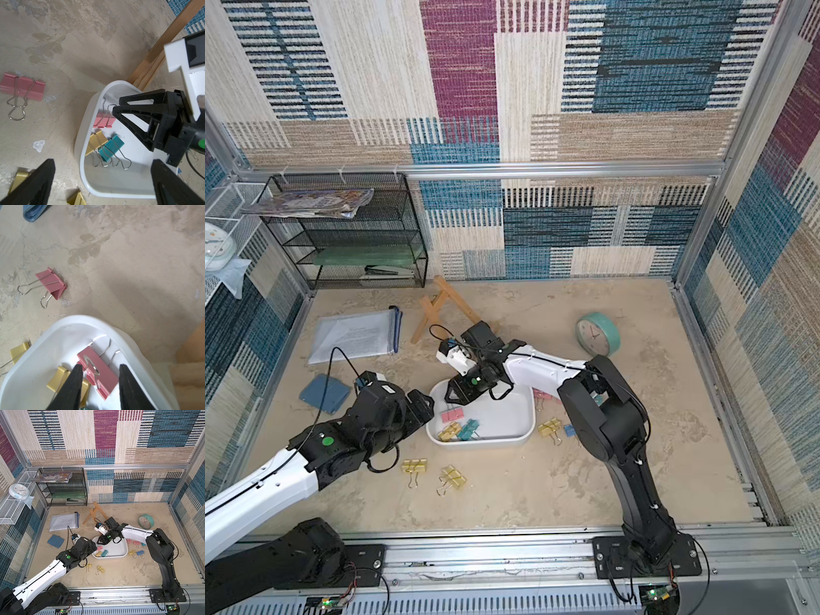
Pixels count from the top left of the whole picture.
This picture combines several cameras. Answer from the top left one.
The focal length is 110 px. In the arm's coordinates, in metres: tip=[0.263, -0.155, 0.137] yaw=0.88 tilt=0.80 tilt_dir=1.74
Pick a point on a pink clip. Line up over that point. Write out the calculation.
Pink clip: at (22, 88)
Spot straight below the gripper: (64, 138)
Error right in the image ≈ -0.062 m
Error up in the image ≈ 0.071 m
Image right, in the arm's axes = (cos(yaw), sin(yaw)) = (cos(0.88), sin(0.88)) = (0.637, 0.771)
Image up, in the arm's axes = (-sin(yaw), cos(yaw)) = (-0.771, 0.637)
Move = error right × image right + error up × image up = -0.062 × (0.637, 0.771) + 0.071 × (-0.771, 0.637) = (-0.094, -0.003) m
Goal = tip + move = (0.263, -0.155) + (-0.094, -0.003) = (0.169, -0.158) m
Distance to move = √((-0.094)² + (-0.003)²) = 0.094 m
Lined up to begin with (within 0.02 m)? 0.094 ≥ 0.02, so no
